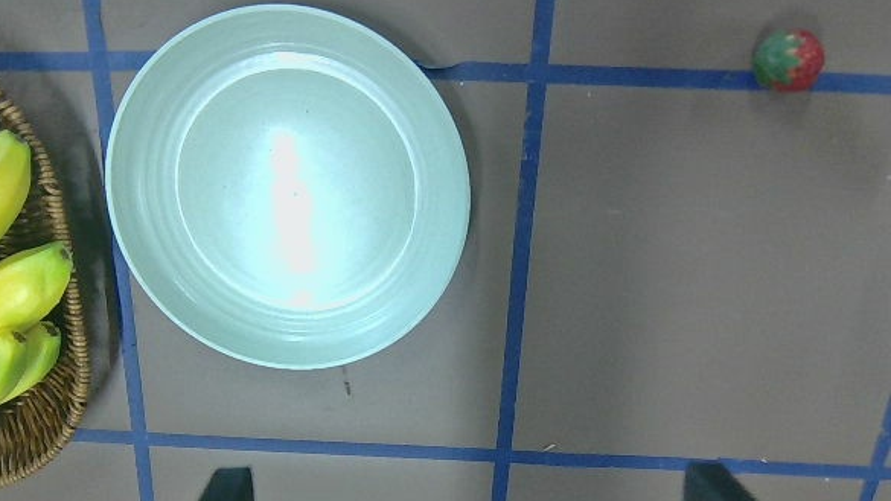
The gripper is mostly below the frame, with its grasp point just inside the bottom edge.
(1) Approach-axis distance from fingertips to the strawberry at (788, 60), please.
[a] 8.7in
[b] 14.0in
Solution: a
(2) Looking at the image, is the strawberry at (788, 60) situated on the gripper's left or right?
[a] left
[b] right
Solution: b
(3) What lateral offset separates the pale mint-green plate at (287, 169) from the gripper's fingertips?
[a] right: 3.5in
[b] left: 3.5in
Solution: b
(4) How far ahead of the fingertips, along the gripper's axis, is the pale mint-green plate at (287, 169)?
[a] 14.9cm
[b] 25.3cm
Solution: b
